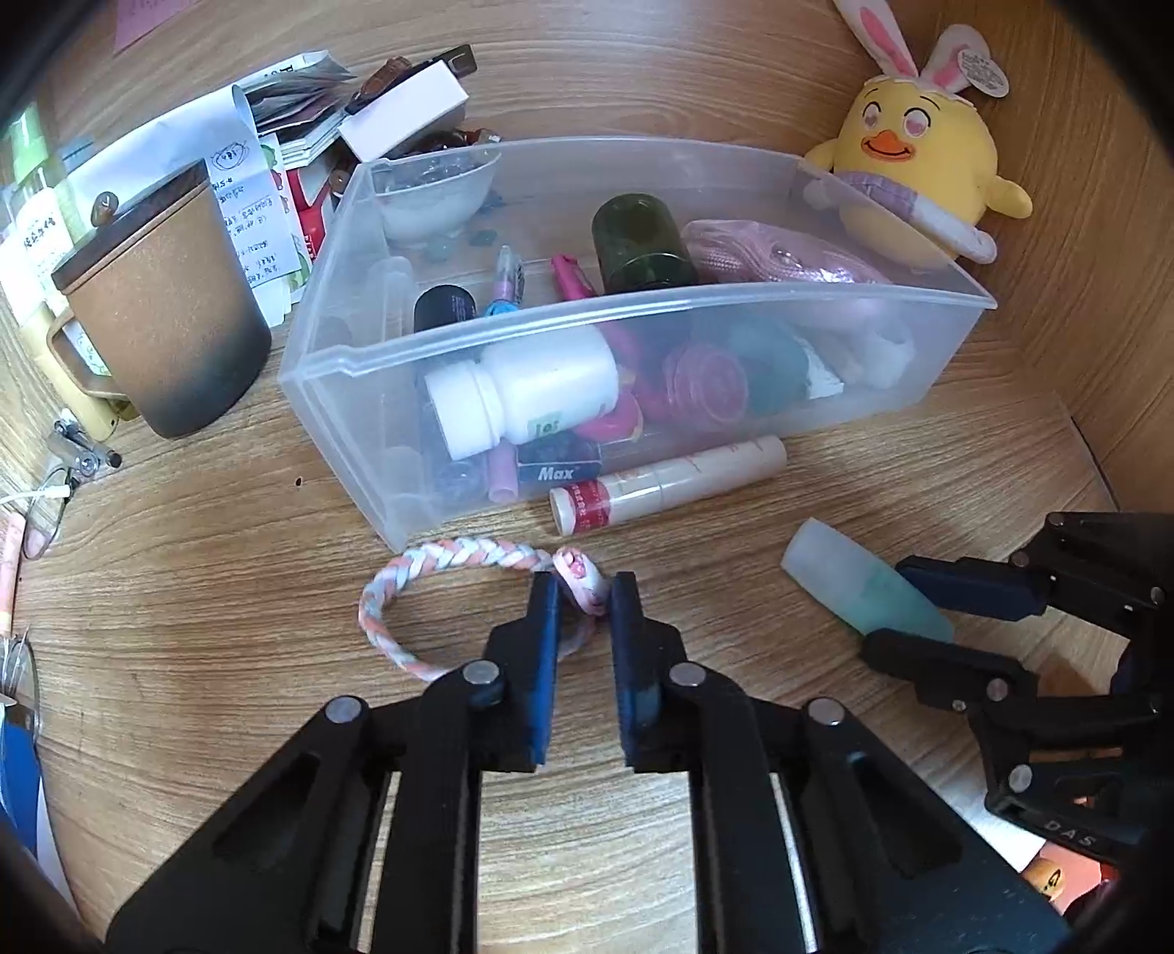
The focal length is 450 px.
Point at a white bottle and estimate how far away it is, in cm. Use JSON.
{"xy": [536, 385], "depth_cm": 9.8}
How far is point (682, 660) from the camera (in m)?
0.084
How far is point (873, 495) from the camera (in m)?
0.153
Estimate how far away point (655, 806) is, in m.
0.094
